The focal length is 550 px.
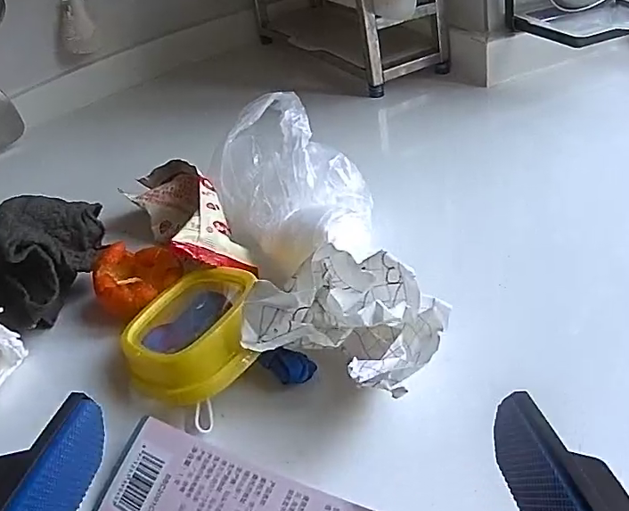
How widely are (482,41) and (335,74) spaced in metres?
0.140

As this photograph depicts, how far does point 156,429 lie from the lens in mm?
204

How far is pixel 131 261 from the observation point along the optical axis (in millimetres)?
272

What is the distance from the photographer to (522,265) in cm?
26.2

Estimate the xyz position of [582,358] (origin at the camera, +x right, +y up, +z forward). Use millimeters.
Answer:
(116, -44, 215)

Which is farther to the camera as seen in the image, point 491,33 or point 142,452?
point 491,33

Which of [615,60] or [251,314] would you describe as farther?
[615,60]

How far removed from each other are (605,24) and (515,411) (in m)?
0.393

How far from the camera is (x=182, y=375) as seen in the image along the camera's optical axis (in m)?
0.207

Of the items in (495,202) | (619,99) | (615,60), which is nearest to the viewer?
(495,202)

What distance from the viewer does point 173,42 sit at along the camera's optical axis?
54.5 centimetres

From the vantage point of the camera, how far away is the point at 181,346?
8.75 inches

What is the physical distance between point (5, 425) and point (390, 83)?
382mm

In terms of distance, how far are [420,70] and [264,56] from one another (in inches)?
6.96

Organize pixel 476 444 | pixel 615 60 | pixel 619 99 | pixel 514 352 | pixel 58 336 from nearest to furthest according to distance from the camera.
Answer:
pixel 476 444 < pixel 514 352 < pixel 58 336 < pixel 619 99 < pixel 615 60

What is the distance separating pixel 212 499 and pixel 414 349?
0.091 meters

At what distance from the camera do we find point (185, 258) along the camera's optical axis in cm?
27.0

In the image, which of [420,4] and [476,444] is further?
[420,4]

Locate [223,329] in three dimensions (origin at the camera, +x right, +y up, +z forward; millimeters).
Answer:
(-36, -29, 213)

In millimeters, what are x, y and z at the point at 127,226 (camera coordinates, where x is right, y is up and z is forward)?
(-122, 20, 344)

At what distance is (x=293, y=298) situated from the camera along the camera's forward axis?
19.6 cm

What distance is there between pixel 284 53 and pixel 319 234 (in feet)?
1.166

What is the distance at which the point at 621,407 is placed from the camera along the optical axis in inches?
7.58
